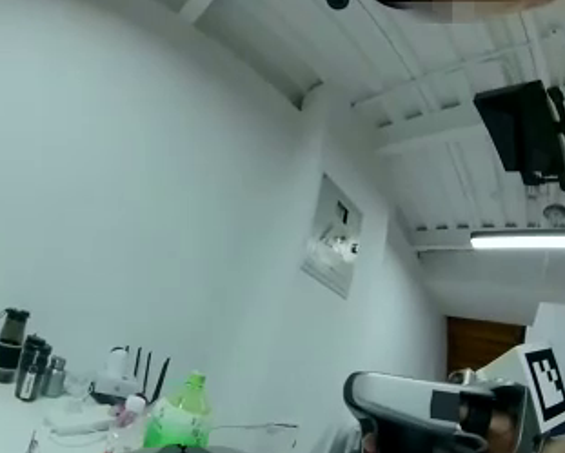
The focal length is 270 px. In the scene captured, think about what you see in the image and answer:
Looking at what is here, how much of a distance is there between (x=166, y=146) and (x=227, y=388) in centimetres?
120.3

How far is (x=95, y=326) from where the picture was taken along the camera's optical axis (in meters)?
0.83

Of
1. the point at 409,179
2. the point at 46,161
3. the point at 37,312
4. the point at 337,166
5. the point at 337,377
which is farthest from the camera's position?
the point at 409,179

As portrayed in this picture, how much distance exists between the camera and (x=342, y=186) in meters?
1.83

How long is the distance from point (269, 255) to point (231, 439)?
958mm

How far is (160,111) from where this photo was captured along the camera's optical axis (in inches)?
48.33

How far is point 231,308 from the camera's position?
51.52 inches

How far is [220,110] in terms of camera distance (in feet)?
4.90

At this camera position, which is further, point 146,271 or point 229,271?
point 229,271

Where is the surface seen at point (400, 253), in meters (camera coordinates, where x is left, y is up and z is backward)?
(-1.268, -0.242, -3.093)

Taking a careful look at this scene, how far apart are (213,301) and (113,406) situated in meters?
0.70

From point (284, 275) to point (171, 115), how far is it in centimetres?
94.4

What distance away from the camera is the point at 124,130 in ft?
3.54

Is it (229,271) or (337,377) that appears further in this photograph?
(337,377)

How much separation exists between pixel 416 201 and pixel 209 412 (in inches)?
119.90

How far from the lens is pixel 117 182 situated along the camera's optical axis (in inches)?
39.93

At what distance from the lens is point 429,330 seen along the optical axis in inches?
149.60

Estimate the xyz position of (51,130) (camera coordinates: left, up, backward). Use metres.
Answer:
(0.835, 0.451, -0.850)

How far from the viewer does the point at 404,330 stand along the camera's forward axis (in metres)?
3.03

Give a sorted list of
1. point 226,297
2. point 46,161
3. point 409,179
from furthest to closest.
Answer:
point 409,179, point 226,297, point 46,161

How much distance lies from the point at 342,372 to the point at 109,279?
4.900ft

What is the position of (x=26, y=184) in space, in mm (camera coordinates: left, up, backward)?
(889, 229, -747)

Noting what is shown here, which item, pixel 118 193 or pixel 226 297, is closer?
pixel 118 193
